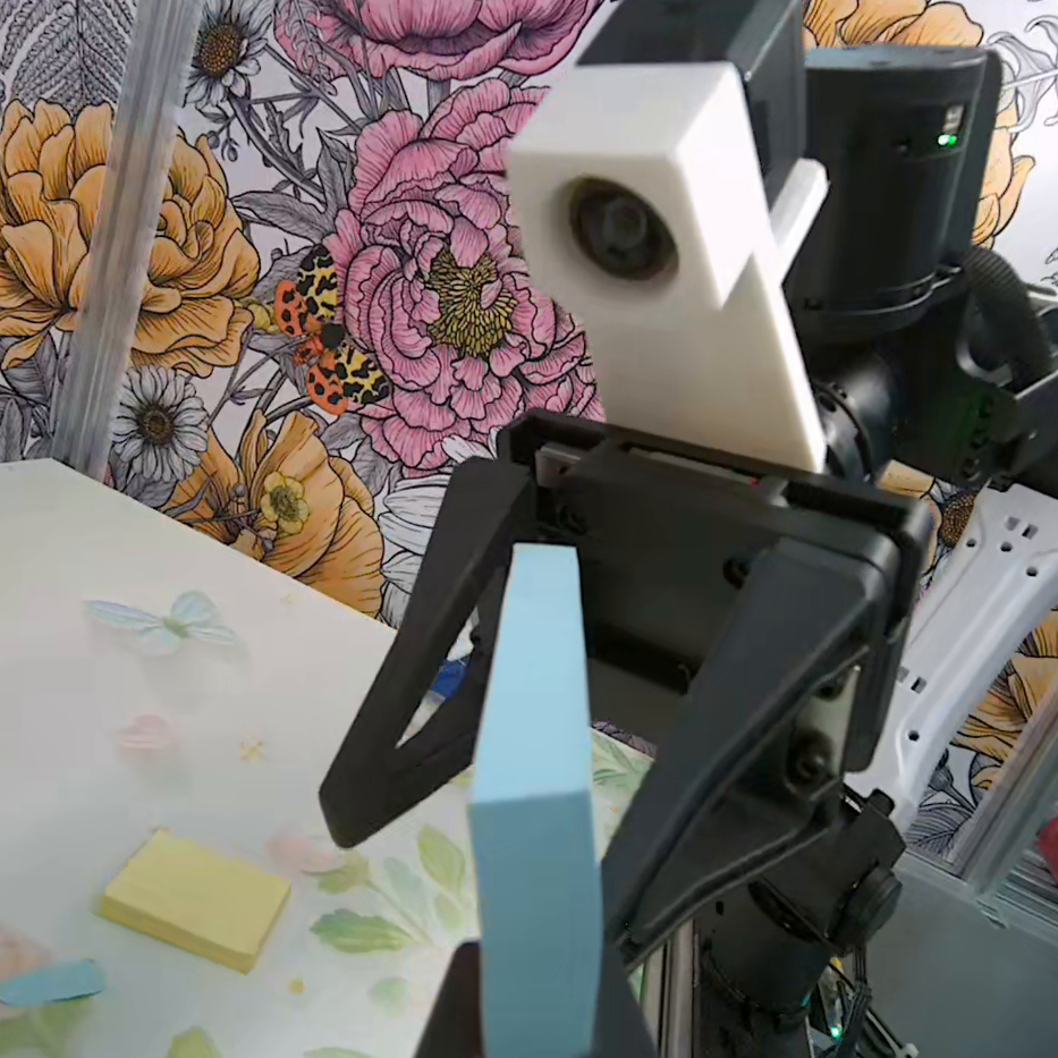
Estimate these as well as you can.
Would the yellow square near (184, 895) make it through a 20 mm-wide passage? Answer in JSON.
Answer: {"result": false}
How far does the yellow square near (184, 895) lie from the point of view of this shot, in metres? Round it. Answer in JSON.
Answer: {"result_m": 0.38}
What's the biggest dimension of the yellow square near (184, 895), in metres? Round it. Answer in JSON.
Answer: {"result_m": 0.08}
